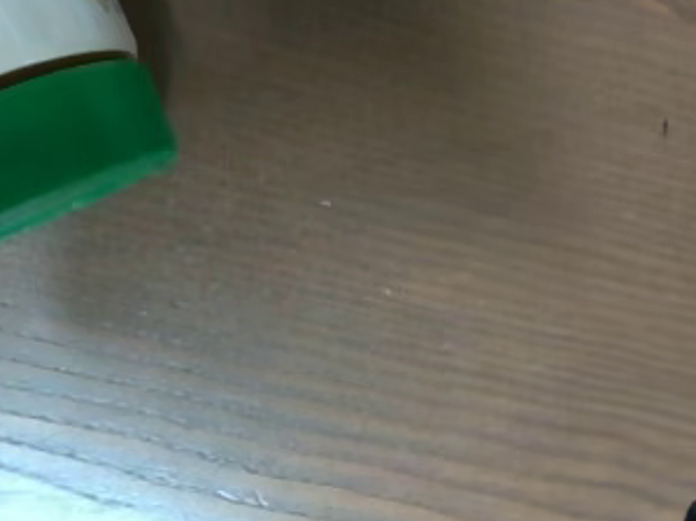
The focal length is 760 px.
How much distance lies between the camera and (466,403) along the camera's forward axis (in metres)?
0.242

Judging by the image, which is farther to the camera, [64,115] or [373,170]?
[373,170]

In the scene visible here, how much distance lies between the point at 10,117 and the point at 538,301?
16.8cm

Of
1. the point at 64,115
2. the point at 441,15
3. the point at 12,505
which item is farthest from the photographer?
the point at 441,15

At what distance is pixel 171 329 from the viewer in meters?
0.217

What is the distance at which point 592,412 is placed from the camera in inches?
9.97

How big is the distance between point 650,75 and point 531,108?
0.044m

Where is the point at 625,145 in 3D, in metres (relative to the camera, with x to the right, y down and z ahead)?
(0.090, -0.037, 0.253)

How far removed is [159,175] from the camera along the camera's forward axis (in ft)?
0.705

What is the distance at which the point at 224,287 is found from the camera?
221 mm

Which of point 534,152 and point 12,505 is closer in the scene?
point 12,505

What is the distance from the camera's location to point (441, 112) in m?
0.236

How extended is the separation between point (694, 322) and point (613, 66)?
90 millimetres

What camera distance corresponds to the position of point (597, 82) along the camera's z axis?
24.9cm

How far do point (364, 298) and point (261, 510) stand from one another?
71 mm

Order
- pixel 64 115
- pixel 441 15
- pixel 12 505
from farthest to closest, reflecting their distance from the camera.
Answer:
pixel 441 15 → pixel 12 505 → pixel 64 115

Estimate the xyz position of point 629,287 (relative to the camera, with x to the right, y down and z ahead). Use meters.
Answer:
(0.092, 0.009, 0.255)

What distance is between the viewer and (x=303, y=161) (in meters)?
0.226

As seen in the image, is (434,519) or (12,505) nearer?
(12,505)

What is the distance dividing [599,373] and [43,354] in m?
0.175

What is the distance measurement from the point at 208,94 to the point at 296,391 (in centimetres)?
9.2

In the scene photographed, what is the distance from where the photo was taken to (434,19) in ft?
0.770

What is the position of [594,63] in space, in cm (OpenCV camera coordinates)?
(7.9, -6.3, 24.9)
